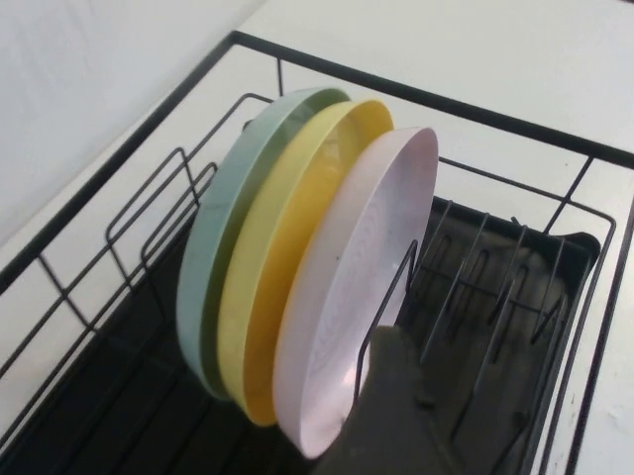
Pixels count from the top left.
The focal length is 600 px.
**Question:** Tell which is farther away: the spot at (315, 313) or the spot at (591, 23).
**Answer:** spot at (591, 23)

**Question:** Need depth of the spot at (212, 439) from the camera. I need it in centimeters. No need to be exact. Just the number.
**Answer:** 37

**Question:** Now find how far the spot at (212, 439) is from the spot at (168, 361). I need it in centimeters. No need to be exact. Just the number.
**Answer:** 6

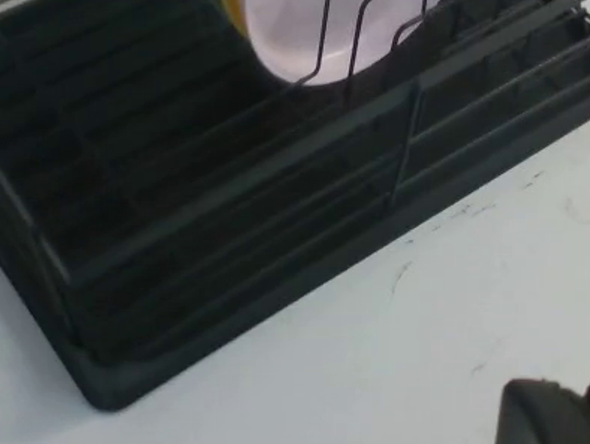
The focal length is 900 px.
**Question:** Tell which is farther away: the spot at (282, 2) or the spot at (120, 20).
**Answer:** spot at (120, 20)

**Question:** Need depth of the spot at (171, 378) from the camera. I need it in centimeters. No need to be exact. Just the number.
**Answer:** 49

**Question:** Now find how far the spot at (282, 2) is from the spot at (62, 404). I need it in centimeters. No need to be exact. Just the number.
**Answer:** 26

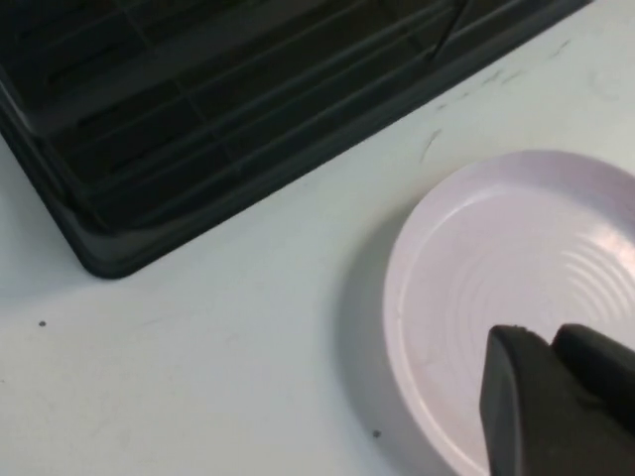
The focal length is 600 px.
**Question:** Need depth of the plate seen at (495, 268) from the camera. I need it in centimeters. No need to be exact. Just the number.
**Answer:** 33

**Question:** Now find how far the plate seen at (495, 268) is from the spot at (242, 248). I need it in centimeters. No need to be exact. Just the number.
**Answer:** 14

